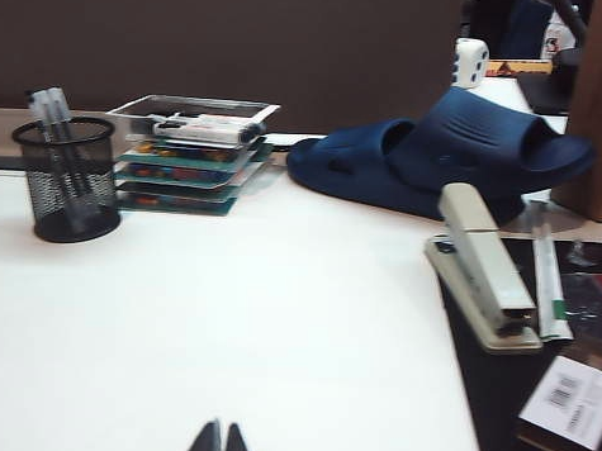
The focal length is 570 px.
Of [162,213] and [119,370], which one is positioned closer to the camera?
[119,370]

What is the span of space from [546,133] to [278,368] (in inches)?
14.93

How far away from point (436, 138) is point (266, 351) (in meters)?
0.28

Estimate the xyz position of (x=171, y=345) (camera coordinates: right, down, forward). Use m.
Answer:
(-0.090, 0.083, 0.397)

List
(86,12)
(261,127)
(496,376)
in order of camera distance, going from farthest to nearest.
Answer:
(86,12), (261,127), (496,376)

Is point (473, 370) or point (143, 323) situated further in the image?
point (143, 323)

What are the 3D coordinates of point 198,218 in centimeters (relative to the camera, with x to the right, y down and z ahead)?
(-10.5, -0.7, 58.5)

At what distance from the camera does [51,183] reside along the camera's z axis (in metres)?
0.52

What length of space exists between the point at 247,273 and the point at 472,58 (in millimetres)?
791

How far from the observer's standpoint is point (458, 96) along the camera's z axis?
575 millimetres

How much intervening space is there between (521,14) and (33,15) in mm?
2329

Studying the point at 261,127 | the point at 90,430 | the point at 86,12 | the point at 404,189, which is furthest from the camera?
the point at 86,12

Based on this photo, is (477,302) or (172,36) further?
(172,36)

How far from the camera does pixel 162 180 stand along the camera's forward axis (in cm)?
60.5

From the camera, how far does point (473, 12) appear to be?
9.738 ft

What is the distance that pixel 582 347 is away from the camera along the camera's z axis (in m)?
0.38

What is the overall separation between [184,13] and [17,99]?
11.06 inches

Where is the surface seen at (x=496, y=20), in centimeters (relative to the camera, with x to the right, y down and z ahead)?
(95.6, -100.6, 286.9)

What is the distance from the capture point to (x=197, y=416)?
33.8 cm

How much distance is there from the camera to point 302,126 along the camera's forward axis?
773 millimetres

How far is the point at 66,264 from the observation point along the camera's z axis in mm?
497

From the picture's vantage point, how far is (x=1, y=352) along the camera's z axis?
38.7cm

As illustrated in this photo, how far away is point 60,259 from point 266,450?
28.8 centimetres
